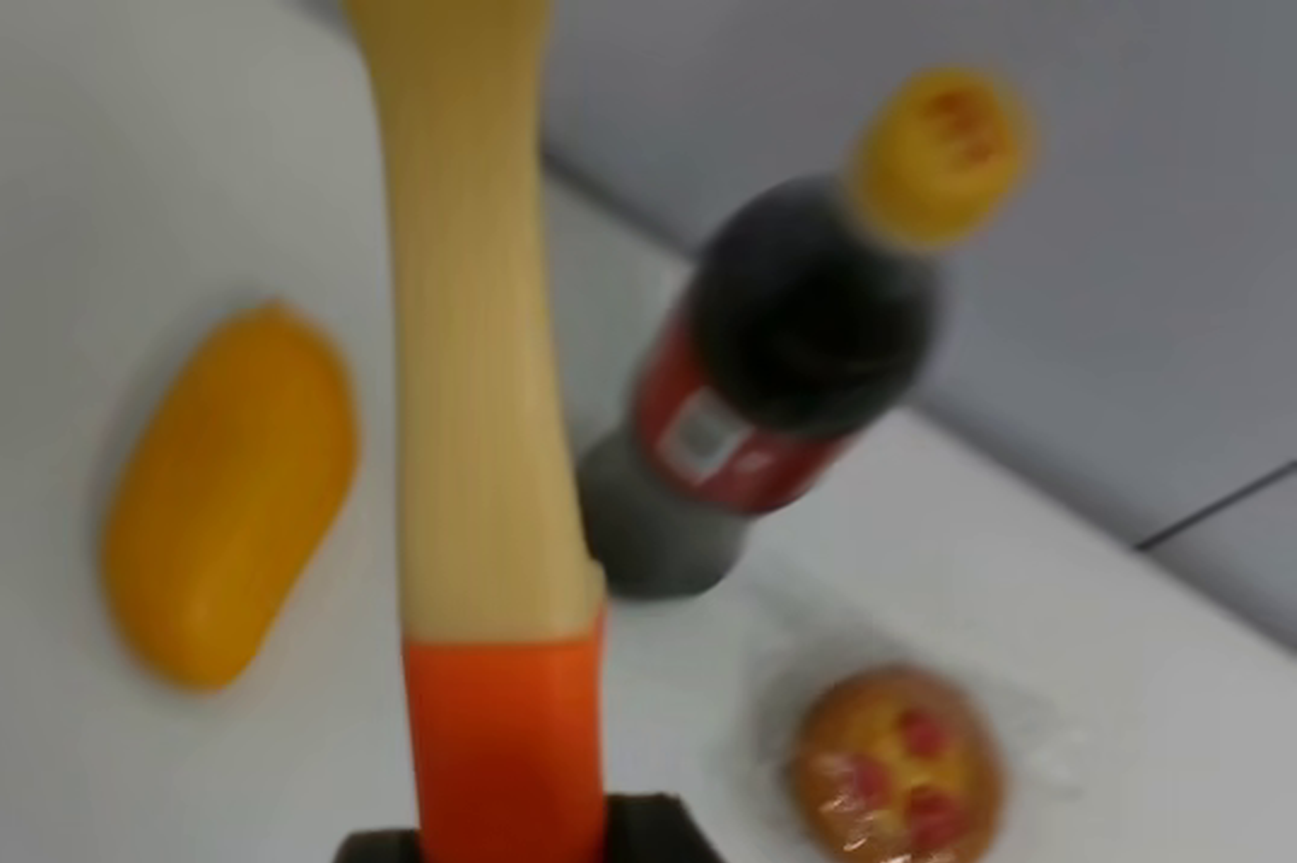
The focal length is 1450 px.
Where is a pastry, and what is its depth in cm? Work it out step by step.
Pixel: (898, 765)
Edges: (796, 739), (1000, 807)
Span in pixels = √((1000 − 796)² + (807 − 739)²) = 215 px
True span ≈ 6.1 cm
Depth = focal length × true span ÷ span in pixels = 1450 × 6.1 ÷ 215 = 41.1 cm
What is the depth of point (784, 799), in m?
0.436
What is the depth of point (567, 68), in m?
0.441
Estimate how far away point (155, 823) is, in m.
0.415
